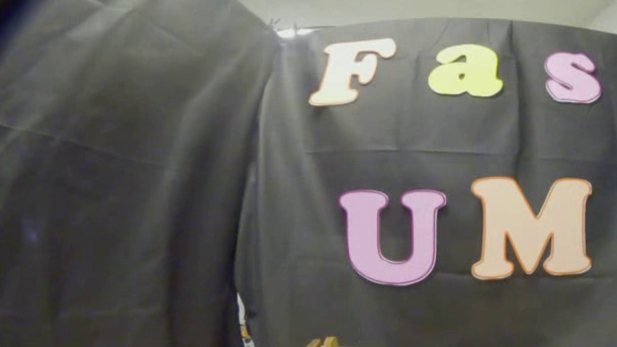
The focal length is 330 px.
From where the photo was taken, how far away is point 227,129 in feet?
3.187

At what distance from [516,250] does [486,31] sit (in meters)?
0.936

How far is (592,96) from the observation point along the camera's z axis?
2.573 feet

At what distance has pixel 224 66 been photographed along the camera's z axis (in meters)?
0.964

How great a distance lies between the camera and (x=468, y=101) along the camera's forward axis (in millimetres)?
946

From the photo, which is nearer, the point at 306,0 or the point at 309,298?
the point at 309,298

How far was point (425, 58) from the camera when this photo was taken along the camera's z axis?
105.9cm

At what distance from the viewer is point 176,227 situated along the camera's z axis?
0.787 metres

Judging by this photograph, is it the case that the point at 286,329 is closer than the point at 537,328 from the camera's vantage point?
No

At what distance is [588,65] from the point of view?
2.697ft

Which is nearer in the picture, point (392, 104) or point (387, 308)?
point (387, 308)

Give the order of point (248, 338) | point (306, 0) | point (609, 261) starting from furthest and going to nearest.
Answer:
point (306, 0)
point (248, 338)
point (609, 261)

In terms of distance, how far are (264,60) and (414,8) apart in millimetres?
1387

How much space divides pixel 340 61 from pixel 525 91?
646mm

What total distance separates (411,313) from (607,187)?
74.9cm

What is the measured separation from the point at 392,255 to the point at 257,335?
1.697ft

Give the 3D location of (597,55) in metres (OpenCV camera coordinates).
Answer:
(0.969, -0.598, 0.824)

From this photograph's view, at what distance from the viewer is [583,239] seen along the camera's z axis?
664mm

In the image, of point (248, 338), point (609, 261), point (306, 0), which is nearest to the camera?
point (609, 261)

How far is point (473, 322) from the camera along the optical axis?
0.745 m

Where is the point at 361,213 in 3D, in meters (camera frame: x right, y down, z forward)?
(0.157, 0.137, 0.966)

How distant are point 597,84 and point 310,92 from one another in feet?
3.250

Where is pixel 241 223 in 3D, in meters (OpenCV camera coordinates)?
(-0.208, 0.156, 0.980)
